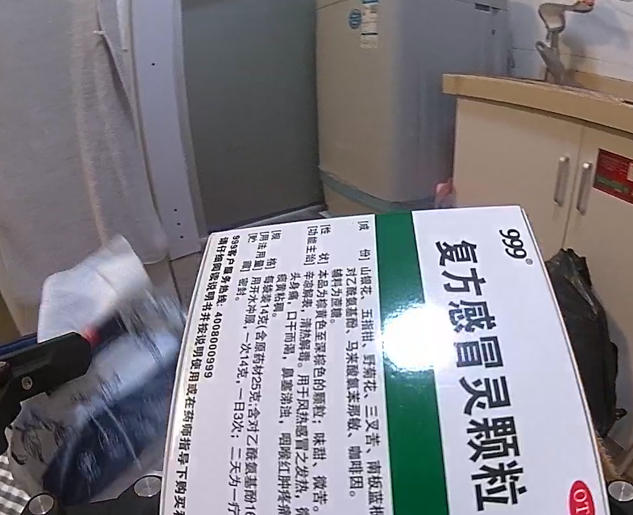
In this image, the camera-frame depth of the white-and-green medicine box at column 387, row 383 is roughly seven centimetres.
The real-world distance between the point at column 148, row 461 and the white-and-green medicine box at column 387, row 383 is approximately fourteen centimetres.
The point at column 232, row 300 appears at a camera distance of eight centimetres.
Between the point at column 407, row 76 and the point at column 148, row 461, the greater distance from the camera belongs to the point at column 407, row 76.
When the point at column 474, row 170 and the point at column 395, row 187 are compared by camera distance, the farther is the point at column 395, row 187.
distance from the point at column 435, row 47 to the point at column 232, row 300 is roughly one hundred five centimetres
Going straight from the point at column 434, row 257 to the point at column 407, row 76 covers ninety-eight centimetres.
